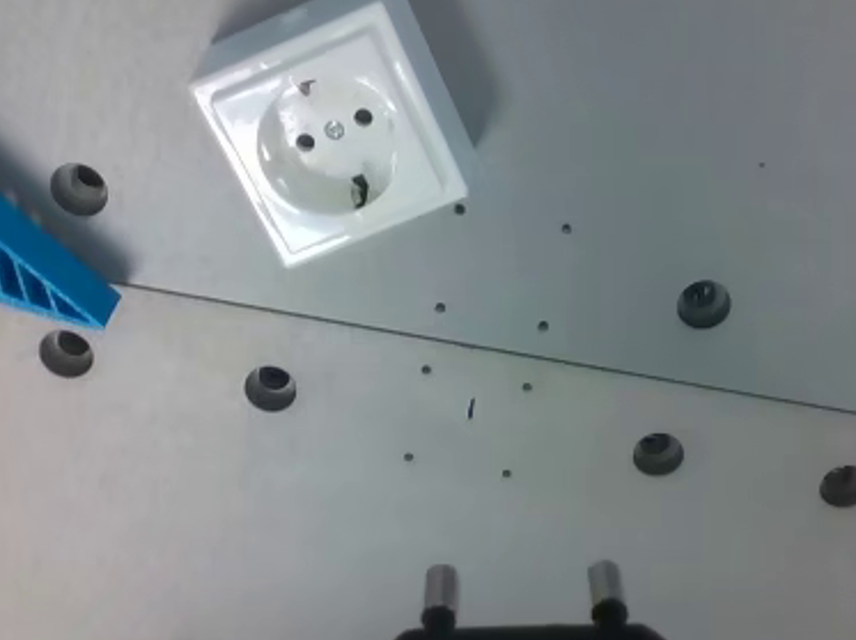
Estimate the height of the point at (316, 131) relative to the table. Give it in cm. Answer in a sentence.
Its height is 3 cm.
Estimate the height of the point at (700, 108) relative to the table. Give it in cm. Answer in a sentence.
Its height is 0 cm.
